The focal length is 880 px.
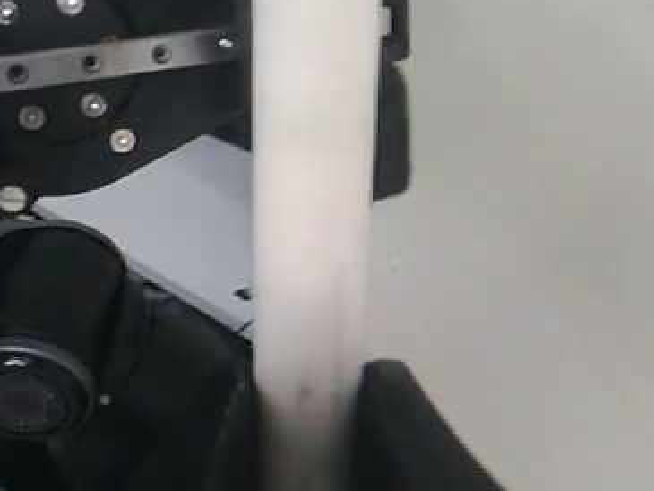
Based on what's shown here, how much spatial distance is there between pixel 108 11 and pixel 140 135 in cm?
2.8

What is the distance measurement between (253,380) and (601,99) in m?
0.392

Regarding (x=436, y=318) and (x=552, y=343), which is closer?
(x=552, y=343)

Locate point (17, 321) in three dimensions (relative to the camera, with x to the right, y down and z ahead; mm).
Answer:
(-136, 33, 388)

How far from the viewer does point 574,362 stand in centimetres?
38.0

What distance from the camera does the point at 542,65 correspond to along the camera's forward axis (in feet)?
1.688

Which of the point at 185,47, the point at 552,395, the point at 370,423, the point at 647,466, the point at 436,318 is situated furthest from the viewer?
the point at 436,318

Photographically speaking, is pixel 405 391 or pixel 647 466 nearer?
pixel 405 391

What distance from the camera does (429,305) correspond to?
1.538ft

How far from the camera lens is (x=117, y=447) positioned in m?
0.443

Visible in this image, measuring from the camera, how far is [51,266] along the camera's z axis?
417 millimetres

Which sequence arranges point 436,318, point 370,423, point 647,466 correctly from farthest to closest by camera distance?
point 436,318, point 647,466, point 370,423

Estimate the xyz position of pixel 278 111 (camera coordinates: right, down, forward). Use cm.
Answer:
(-0.5, -1.5, 9.6)

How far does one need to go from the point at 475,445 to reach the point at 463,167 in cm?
17.9

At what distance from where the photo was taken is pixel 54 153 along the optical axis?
19.5 centimetres

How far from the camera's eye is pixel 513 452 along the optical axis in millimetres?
378

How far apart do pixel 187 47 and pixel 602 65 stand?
0.339 metres

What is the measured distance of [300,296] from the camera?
0.102 metres

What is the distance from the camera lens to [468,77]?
22.34 inches

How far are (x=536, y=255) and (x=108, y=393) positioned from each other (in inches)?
8.38

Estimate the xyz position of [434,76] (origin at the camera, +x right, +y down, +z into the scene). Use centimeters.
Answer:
(7.4, -11.6, 60.1)
